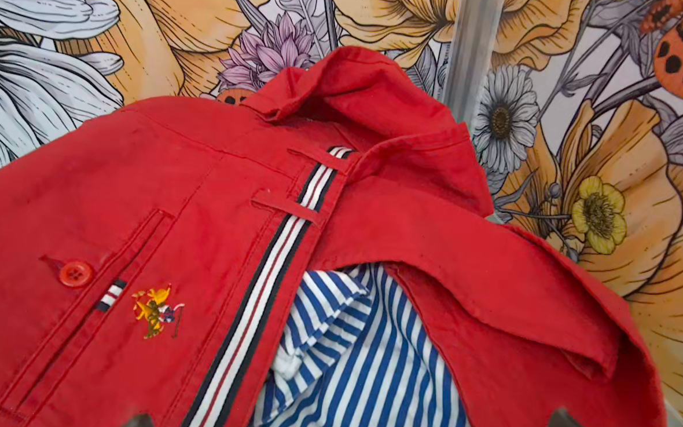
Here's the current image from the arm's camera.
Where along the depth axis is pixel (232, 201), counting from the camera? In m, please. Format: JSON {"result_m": 0.278}
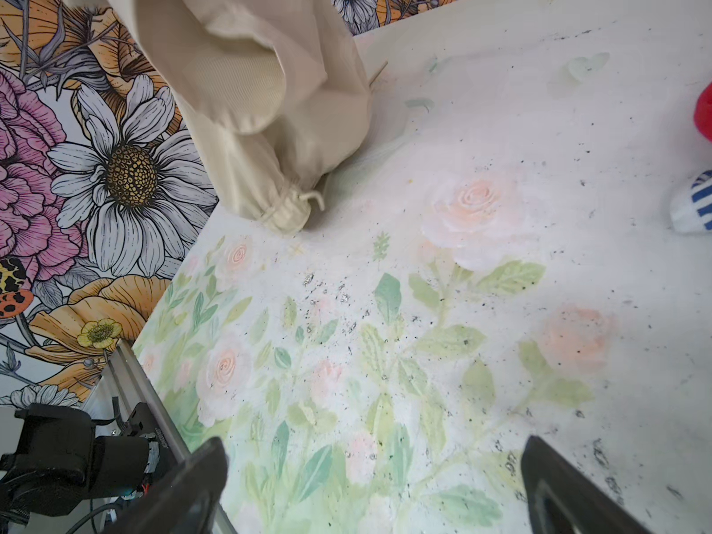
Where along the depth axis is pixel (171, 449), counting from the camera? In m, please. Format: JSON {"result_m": 0.387}
